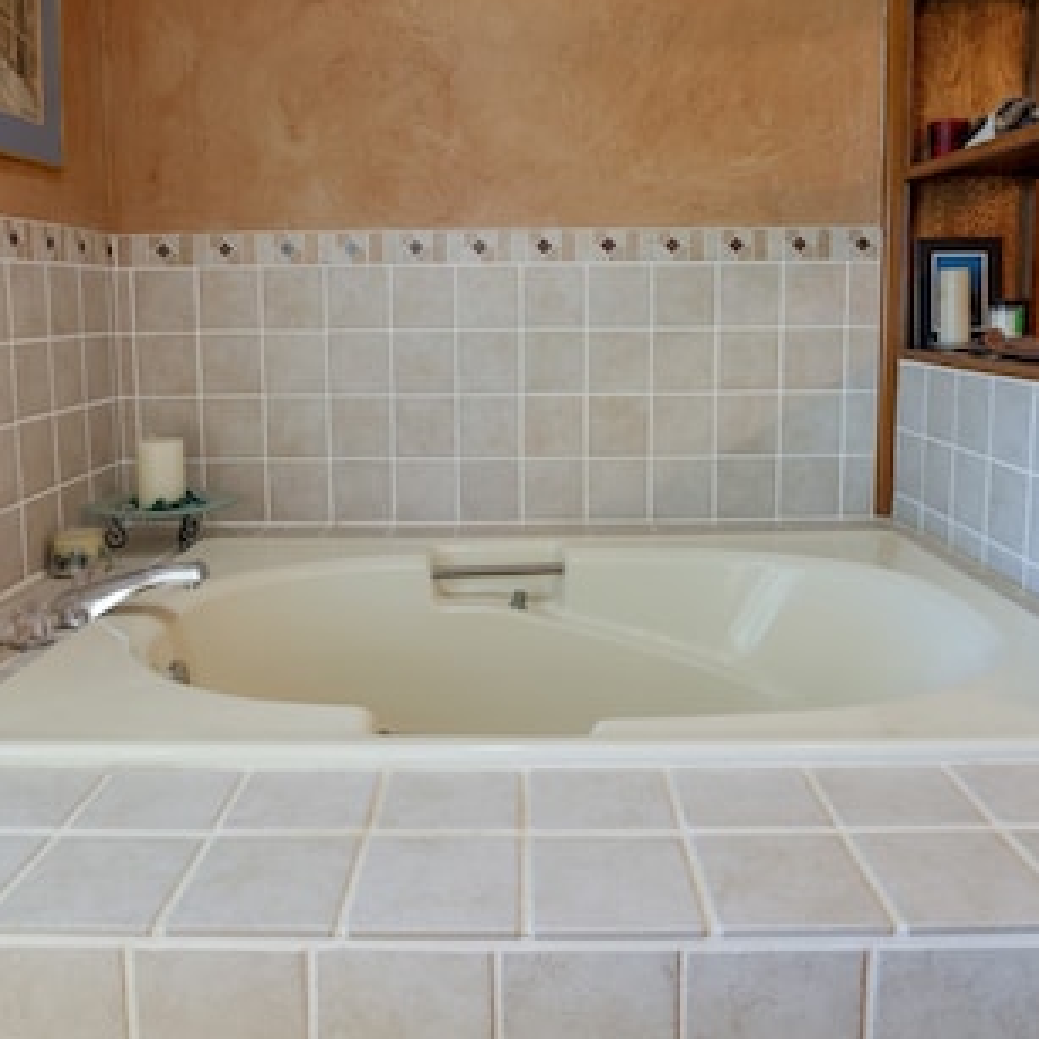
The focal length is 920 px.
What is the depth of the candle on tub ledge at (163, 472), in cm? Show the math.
Opposite edges: (160, 435), (160, 505)
True span: about 12.6 cm
Span in the image = 505 - 435 = 70 px
Distance from the camera = focal length * true span / span in the image = 920 * 12.6 / 70 = 165.6 cm
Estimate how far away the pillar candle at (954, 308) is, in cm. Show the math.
Opposite edges: (954, 267), (954, 349)
True span: about 15.1 cm
Span in the image = 349 - 267 = 82 px
Distance from the camera = focal length * true span / span in the image = 920 * 15.1 / 82 = 169.4 cm
